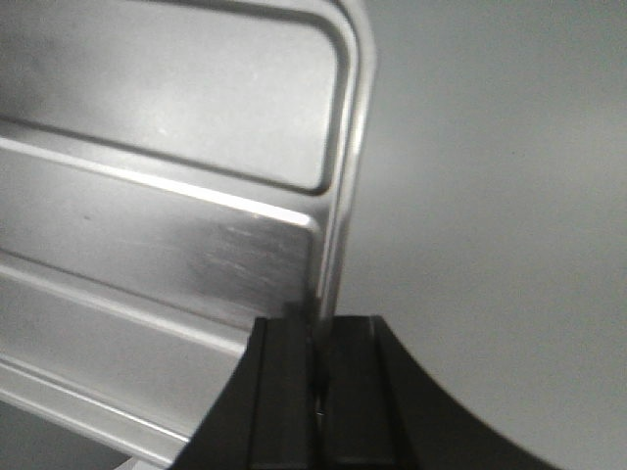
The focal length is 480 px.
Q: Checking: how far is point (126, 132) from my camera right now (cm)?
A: 12.7 cm.
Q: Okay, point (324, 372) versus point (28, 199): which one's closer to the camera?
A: Point (324, 372).
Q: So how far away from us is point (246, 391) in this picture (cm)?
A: 8.7 cm.
